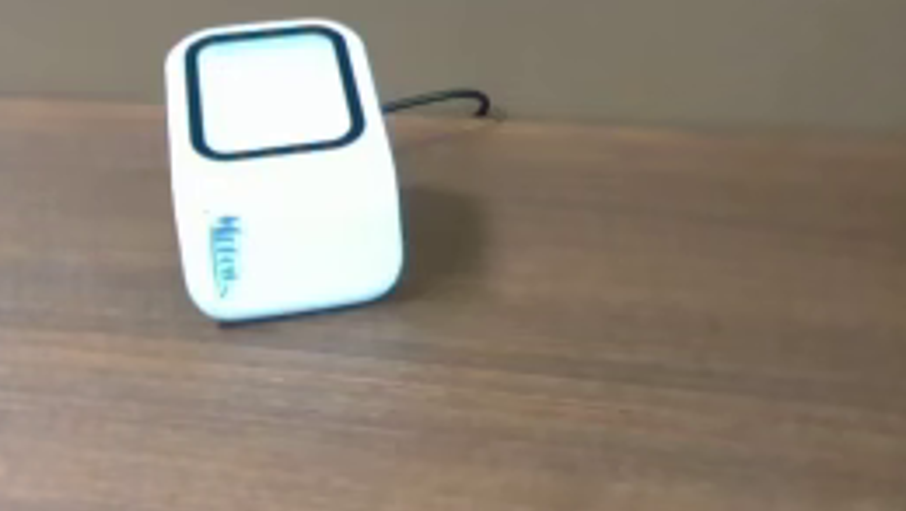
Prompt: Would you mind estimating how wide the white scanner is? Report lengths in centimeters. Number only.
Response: 8.8

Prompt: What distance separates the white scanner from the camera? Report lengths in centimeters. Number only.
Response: 46.3

